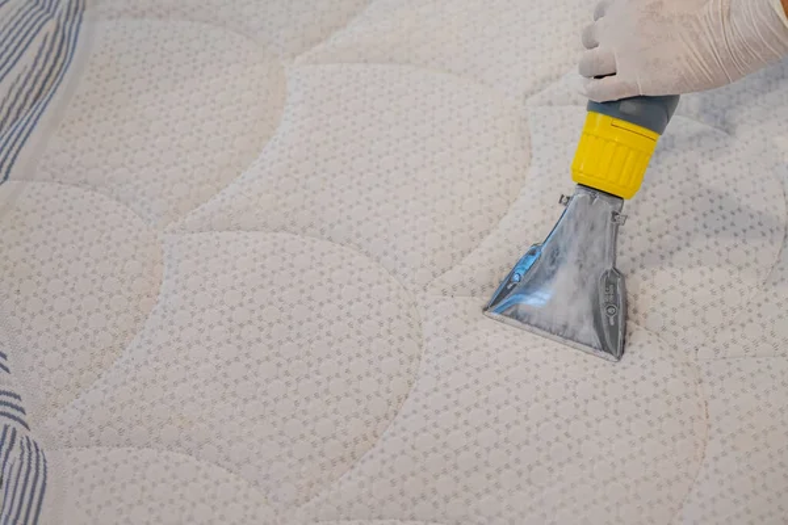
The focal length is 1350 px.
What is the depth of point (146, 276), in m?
1.062
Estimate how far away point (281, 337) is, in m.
1.029
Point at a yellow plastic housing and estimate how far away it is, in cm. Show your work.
Position in the image: (613, 155)
Edges: (578, 183), (646, 129)
Size in the image = √((646 - 578)² + (183 - 129)²) = 87 px
Actual size ≈ 6.5 cm
Distance from the camera = focal length · actual size / size in the image = 1350 · 6.5 / 87 = 100.9 cm
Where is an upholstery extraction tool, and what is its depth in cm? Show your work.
Position in the image: (587, 235)
Edges: (550, 337), (637, 99)
Size in the image = √((637 - 550)² + (337 - 99)²) = 253 px
Actual size ≈ 19.5 cm
Distance from the camera = focal length · actual size / size in the image = 1350 · 19.5 / 253 = 104.1 cm
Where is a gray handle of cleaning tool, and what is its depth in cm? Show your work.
Position in the image: (640, 110)
Edges: (589, 108), (674, 112)
Size in the image = √((674 - 589)² + (112 - 108)²) = 85 px
Actual size ≈ 6.5 cm
Distance from the camera = focal length · actual size / size in the image = 1350 · 6.5 / 85 = 103.2 cm
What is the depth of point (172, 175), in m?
1.116
